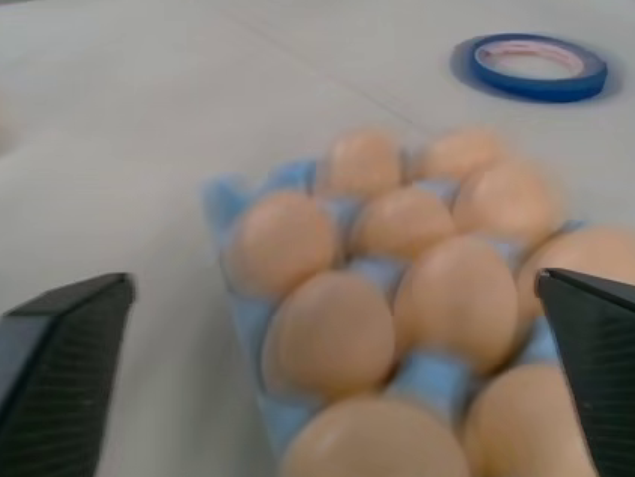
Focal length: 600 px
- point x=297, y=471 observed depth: 5.7 inches
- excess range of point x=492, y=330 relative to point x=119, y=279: 3.3 inches
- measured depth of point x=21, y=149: 13.9 inches
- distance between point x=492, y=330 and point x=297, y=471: 2.9 inches
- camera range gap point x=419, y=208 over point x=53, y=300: 5.5 inches
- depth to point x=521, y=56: 18.8 inches
